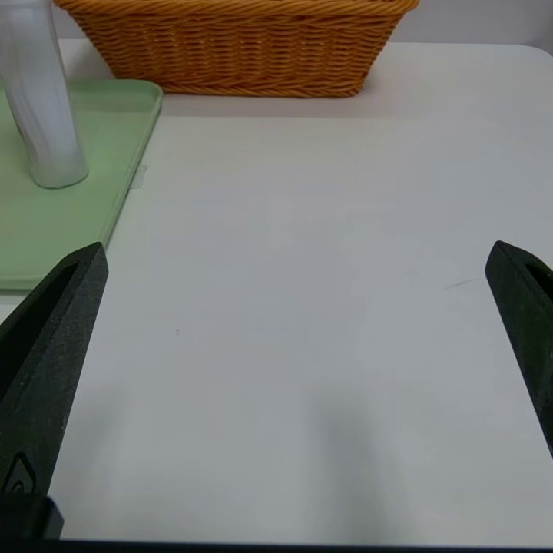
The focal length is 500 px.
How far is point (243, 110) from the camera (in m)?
0.431
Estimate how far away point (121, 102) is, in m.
0.431
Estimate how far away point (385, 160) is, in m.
0.369
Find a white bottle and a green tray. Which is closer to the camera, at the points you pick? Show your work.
White bottle: at (31, 44), depth ≈ 27.1 cm
Green tray: at (31, 223), depth ≈ 30.5 cm
Depths: 27.1 < 30.5
Closer: white bottle
